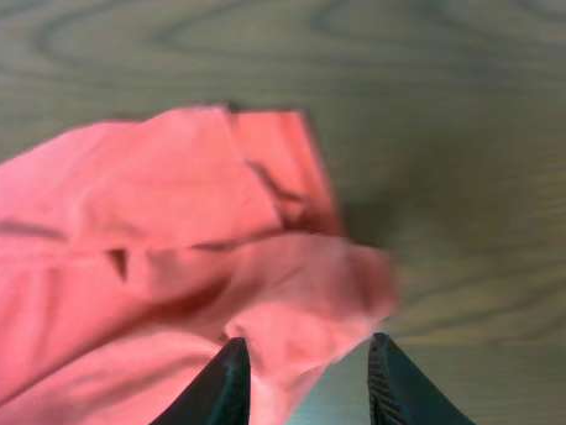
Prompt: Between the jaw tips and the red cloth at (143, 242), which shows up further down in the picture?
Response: the jaw tips

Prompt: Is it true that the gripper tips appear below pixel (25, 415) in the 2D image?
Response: no

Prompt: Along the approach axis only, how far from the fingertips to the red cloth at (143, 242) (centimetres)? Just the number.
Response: 18.4

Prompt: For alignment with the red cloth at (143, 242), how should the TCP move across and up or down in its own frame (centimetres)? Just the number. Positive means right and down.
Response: (-11.9, 6.4)

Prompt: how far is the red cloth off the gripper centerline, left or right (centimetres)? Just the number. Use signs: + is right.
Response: -11.9

